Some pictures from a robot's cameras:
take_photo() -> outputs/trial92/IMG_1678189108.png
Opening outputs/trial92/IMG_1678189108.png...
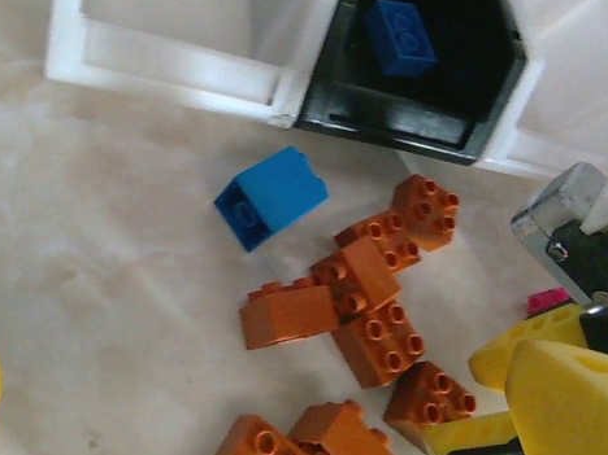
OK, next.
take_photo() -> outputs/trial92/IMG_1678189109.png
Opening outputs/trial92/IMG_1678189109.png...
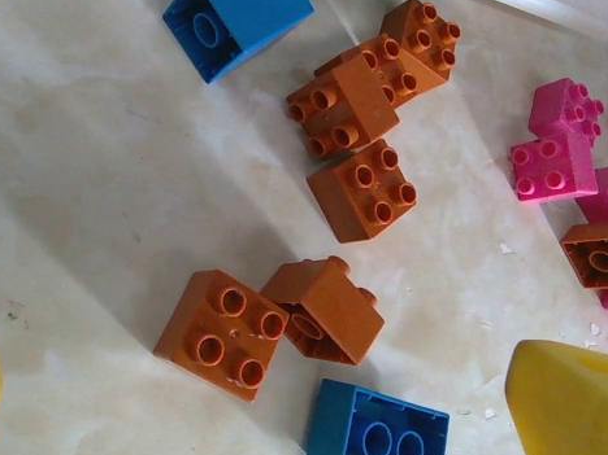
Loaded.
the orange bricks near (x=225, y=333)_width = 36 millimeters
